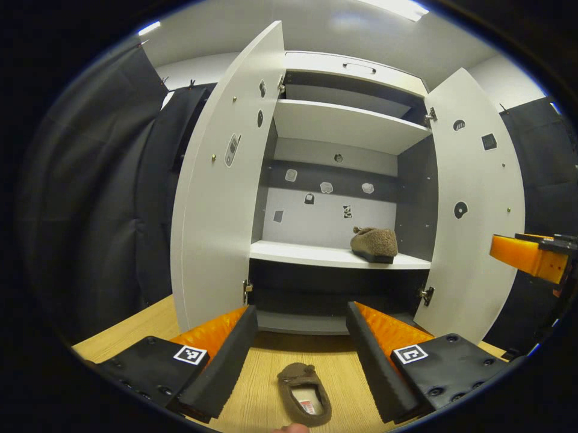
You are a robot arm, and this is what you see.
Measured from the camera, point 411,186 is 62.7 centimetres away.
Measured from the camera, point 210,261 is 23.2 centimetres away.
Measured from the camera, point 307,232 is 78.7 centimetres away.
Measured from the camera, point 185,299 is 16.2 centimetres away.
